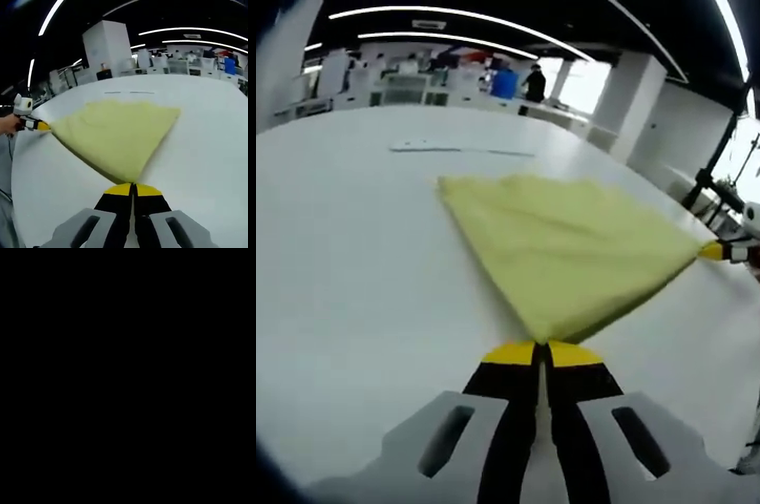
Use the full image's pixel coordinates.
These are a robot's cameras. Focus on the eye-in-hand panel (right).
What is the distance between the thin pale strip at column 422, row 147 and the yellow-green garment at column 558, row 247, measured point to point? Measure in cm. A rough figure will do. Format: JSON -> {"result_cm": 29}
Report the point-to-point distance between the spot at pixel column 648, row 149 and the spot at pixel column 679, row 86. Measure in cm. A rough figure will do. Format: JSON -> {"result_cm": 173}
Need the camera-distance difference: the spot at pixel column 427, row 79 minus the thin pale strip at column 422, row 147. Measure in cm. A rough figure will do. Format: JSON -> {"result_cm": 109}
What is the distance between the camera and the spot at pixel column 607, row 335? Measure in cm. A rough figure will do. Format: JSON -> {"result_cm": 14}
